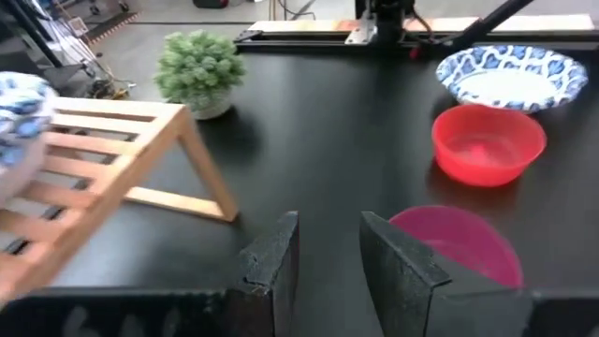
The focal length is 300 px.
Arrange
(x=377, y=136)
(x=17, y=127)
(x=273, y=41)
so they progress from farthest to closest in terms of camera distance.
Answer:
(x=273, y=41)
(x=377, y=136)
(x=17, y=127)

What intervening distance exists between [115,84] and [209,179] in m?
2.999

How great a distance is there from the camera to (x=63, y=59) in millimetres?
2917

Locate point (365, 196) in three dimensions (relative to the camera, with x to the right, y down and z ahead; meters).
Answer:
(0.082, 0.032, 0.396)

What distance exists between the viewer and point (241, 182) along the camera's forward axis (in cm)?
45.0

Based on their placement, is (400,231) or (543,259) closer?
(400,231)

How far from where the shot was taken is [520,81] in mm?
497

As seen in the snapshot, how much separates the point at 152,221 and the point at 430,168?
1.292ft

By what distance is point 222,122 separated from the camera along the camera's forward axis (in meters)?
0.564

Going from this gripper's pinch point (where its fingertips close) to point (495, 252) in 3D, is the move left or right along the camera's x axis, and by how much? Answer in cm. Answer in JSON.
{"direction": "right", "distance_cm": 16.9}

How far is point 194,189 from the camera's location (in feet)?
1.498

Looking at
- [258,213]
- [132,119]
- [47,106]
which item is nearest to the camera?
[47,106]

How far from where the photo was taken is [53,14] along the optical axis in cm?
281.7

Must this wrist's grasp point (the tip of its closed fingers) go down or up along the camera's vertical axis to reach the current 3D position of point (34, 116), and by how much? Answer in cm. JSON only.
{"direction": "up", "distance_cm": 5.8}

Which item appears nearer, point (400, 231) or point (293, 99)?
point (400, 231)

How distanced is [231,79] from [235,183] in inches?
7.32

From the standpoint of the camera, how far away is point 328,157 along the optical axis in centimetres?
45.4

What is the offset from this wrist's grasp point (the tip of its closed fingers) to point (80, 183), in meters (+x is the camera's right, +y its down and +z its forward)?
(-0.185, -0.009, 0.128)

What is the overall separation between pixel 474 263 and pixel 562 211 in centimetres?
13.8

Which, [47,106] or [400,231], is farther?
[47,106]

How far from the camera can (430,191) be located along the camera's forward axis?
38.3 cm

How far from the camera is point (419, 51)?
609 mm

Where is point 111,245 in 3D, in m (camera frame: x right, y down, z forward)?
(-0.264, 0.102, 0.416)

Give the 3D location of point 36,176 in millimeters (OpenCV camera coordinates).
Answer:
(-217, 4, 245)

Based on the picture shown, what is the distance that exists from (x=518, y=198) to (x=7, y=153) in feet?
1.563

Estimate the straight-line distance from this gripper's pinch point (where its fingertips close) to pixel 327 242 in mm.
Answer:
259

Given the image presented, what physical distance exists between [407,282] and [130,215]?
1.542 ft
